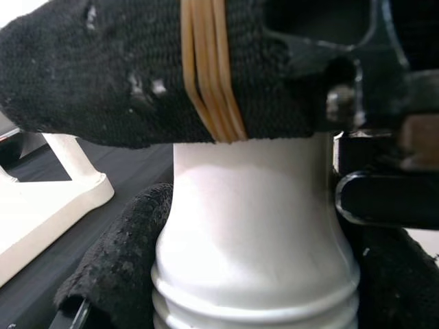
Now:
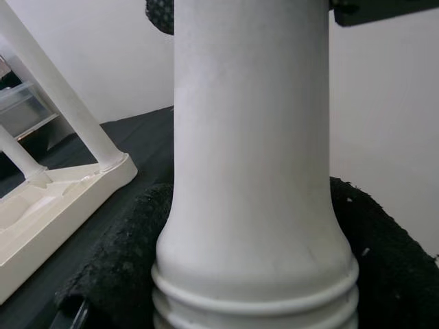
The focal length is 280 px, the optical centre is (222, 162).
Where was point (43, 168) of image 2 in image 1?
[13, 179]
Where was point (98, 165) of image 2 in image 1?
[73, 183]
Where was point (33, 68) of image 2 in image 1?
hidden
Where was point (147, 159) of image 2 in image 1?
[125, 179]
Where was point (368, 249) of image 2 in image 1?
on the gripper
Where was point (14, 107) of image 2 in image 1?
out of view
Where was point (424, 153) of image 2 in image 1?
hidden
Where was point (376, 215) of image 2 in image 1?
on the gripper
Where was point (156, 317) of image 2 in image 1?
on the gripper
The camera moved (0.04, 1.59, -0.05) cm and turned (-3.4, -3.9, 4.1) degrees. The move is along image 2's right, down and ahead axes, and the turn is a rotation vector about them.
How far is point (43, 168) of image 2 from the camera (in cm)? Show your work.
Same point in image 1: (13, 179)
Lens distortion: small
Without the rotation = (13, 179) rotated by (3.4, 3.9, -4.1) degrees = (43, 175)
Shift in y = 175 − 168 = 7 px, too small to triangulate
Estimated depth ≈ 56.5 cm
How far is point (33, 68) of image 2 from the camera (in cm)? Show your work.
Same point in image 1: hidden, so can't triangulate
Estimated depth ≈ 32.7 cm
